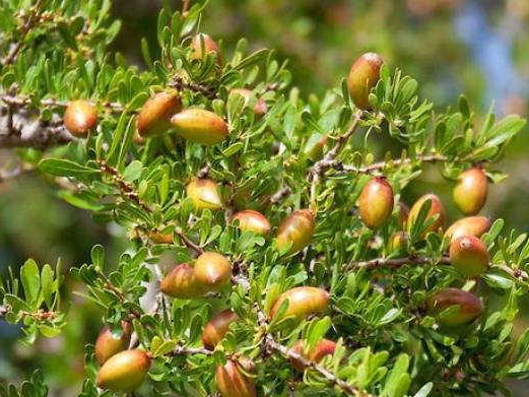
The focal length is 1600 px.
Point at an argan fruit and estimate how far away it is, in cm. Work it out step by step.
Position in the image: (301, 303)
Edge pixels: (269, 310), (328, 296)
Size in pixels = √((328 - 269)² + (310 - 296)²) = 61 px
Actual size ≈ 3.1 cm
Distance = focal length × actual size / size in pixels = 1600 × 3.1 / 61 = 81.3 cm
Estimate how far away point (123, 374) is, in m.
0.82
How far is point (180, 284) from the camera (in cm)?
83.7
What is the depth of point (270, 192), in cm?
90.8
